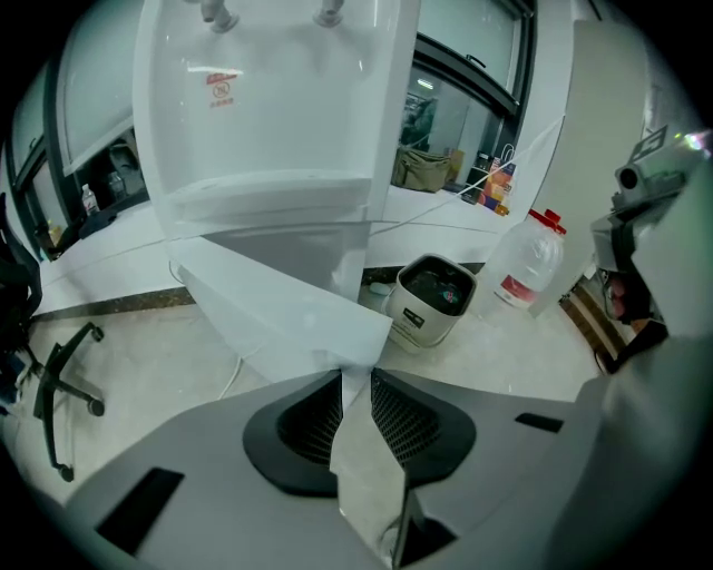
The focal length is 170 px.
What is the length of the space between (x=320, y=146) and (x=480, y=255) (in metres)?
0.993

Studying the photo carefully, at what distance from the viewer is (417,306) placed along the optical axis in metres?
0.389

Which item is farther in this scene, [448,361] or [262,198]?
[448,361]

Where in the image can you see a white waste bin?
[429,300]

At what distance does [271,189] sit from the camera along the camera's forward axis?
0.475 ft

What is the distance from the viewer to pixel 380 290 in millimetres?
701

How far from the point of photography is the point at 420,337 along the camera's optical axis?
0.433 metres

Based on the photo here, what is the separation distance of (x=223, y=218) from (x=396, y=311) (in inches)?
16.83

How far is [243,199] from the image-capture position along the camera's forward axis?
0.466 feet

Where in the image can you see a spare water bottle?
(524,267)

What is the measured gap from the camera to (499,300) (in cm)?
54.6

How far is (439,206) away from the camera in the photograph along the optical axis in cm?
55.9

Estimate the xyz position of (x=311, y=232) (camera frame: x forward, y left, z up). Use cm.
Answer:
(26.0, 7.0, 8.6)

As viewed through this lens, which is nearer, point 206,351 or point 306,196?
point 306,196

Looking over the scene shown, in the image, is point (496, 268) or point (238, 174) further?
point (496, 268)

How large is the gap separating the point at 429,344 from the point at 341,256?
1.093 feet

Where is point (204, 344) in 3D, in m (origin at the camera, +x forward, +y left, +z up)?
(0.425, 0.491, -0.195)

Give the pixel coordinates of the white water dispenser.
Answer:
(267, 112)

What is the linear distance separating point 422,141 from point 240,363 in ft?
4.690

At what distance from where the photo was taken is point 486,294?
1.951ft
